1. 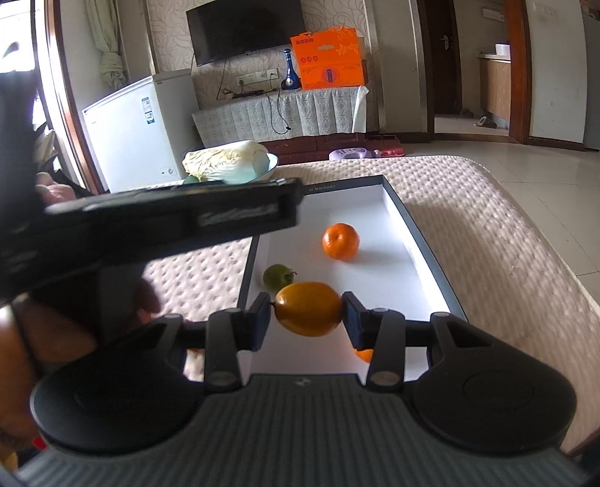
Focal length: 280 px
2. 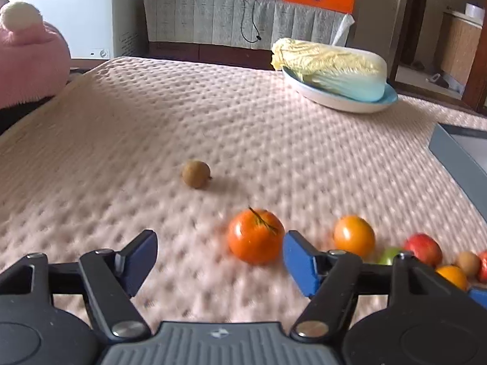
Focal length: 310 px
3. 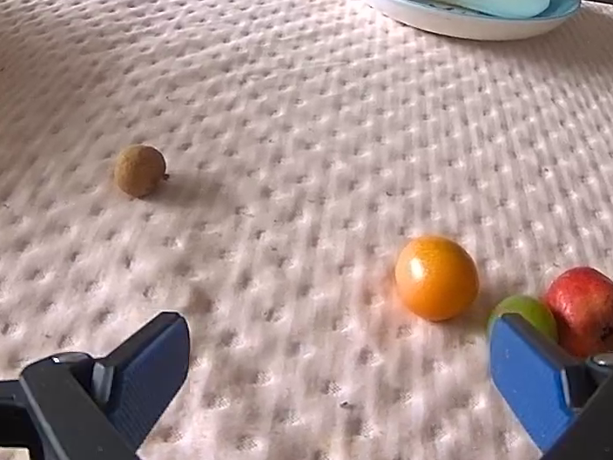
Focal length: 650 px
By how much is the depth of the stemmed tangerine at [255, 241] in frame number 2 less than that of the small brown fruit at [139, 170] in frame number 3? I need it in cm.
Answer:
8.8
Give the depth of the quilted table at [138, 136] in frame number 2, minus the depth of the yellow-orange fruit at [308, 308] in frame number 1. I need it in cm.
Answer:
22.1
